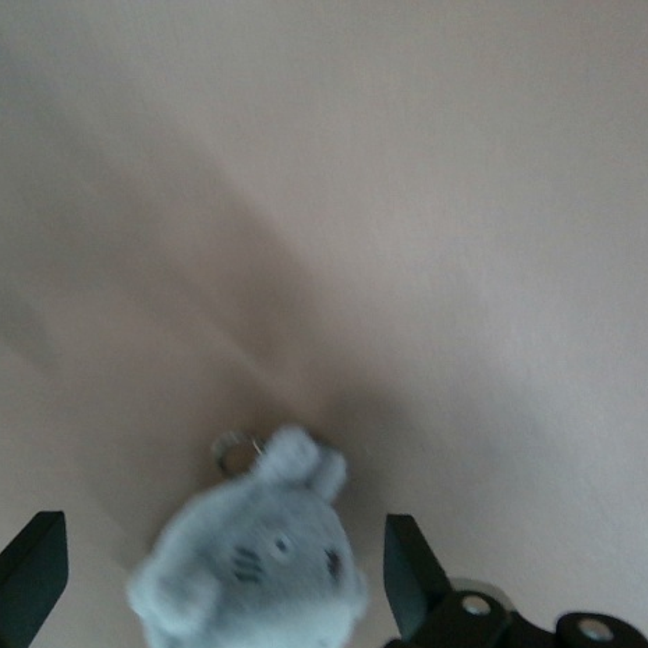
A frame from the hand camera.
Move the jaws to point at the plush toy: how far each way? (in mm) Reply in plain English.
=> To face the plush toy head-on, the hand should translate 7 mm right and 23 mm down.
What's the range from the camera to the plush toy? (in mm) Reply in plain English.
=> Looking through the camera, the plush toy is about 186 mm away.
